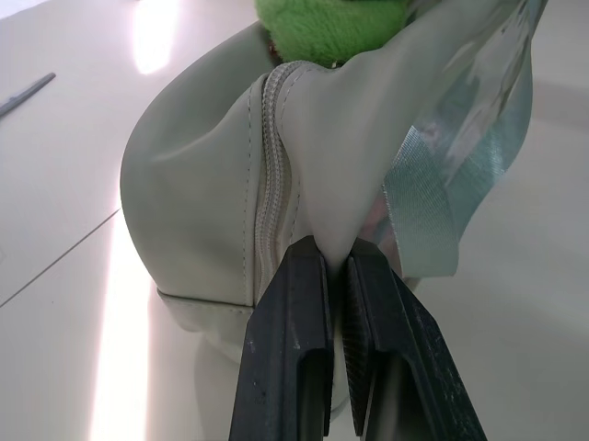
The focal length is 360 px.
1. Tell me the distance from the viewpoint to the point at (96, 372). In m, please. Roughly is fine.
0.20
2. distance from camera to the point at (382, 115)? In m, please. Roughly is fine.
0.08
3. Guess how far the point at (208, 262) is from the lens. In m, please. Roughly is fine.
0.13
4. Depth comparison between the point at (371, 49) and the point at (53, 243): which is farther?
point at (53, 243)
